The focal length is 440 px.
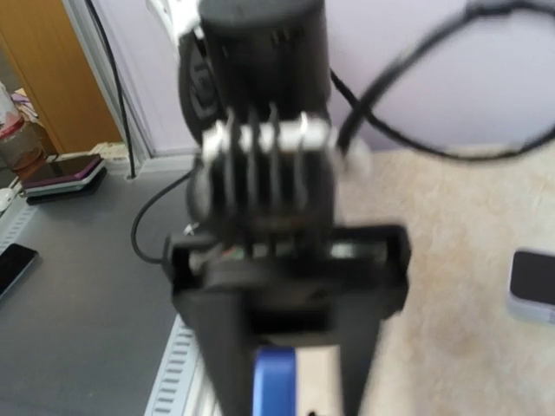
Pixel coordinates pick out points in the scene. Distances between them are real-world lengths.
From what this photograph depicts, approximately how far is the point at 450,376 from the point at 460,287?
0.335ft

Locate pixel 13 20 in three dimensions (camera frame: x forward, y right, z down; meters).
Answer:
(1.094, -0.740, -0.536)

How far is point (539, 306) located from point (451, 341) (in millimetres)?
89

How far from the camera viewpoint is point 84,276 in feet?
1.820

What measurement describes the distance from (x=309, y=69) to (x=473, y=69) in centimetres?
48.0

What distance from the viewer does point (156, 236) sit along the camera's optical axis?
58.8 centimetres

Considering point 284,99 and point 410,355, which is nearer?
point 284,99

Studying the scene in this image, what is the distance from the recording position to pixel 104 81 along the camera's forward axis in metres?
0.648

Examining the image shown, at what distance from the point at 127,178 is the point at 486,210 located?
54.6 cm

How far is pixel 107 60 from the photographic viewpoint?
62.8 centimetres

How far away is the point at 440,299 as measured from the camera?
426 millimetres

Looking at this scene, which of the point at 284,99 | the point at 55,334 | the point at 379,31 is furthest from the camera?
the point at 379,31

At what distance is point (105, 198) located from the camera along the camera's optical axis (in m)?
0.679

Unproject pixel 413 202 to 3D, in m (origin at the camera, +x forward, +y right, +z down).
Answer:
(0.538, 0.175, -0.008)

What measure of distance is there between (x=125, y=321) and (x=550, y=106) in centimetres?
64.8

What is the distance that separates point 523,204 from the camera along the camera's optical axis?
0.495 m

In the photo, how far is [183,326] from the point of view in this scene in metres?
0.463

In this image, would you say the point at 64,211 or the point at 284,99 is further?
the point at 64,211

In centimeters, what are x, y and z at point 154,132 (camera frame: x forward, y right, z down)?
(72.1, -19.8, -12.8)

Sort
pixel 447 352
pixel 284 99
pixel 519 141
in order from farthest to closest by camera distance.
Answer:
pixel 519 141
pixel 447 352
pixel 284 99

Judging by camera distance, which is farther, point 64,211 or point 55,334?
point 64,211

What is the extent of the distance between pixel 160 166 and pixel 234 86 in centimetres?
54.9

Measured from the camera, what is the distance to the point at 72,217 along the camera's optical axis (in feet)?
2.169
